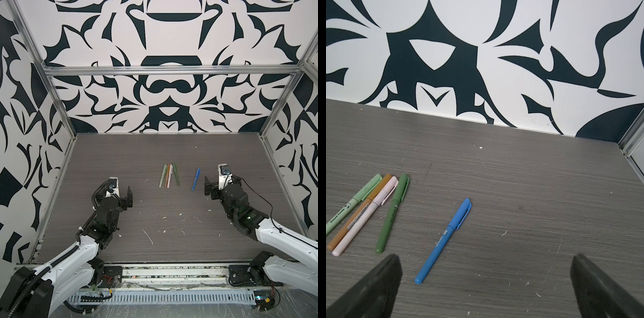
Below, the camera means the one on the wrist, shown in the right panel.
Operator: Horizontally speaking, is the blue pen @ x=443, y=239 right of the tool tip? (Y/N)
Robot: N
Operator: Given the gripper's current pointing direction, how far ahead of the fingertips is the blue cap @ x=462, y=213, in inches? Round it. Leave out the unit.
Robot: 7
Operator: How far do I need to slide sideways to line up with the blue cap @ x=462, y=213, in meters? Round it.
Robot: left 0.04
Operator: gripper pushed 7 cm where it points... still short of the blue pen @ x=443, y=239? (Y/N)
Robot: Y
